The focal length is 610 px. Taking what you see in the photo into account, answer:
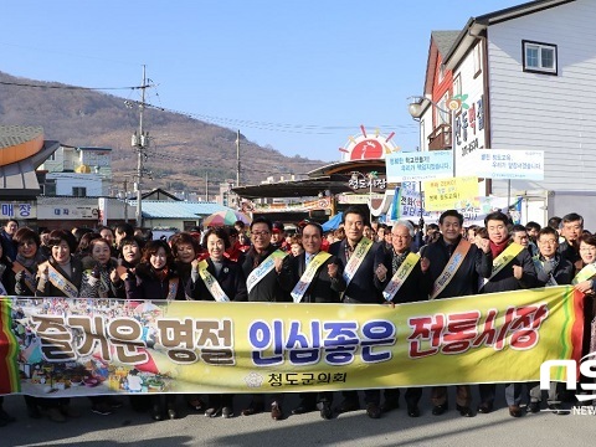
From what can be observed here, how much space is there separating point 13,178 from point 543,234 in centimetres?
1661

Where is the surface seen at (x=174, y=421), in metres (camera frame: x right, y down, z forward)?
(-1.09, 1.75, 5.41)

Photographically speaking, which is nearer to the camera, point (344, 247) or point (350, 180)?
point (344, 247)

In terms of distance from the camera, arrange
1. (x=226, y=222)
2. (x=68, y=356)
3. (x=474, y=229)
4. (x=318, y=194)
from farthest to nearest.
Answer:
(x=318, y=194)
(x=226, y=222)
(x=474, y=229)
(x=68, y=356)

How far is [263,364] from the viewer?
5.35m

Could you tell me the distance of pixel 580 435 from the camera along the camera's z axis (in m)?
4.98

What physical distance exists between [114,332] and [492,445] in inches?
128

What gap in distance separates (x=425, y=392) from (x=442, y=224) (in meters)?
1.81

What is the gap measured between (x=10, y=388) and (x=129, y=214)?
4071cm

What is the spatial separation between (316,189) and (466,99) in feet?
51.9

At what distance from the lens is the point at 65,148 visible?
214ft

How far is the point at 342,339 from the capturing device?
17.6 ft

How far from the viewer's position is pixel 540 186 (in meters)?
17.9

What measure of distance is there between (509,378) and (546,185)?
13.7 m

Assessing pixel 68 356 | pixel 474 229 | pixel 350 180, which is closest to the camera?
pixel 68 356

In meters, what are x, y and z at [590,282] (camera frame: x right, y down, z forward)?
(2.51, 0.51, 5.28)

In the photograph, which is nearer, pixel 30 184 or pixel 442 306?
pixel 442 306

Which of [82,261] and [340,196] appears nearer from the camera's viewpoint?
[82,261]

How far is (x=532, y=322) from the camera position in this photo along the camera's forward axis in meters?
5.54

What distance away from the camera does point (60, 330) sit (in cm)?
529

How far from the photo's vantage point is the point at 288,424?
5308 mm

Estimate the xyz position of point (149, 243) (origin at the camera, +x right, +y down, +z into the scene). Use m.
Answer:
(-1.39, 0.19, 5.73)

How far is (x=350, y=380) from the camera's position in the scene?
542 cm
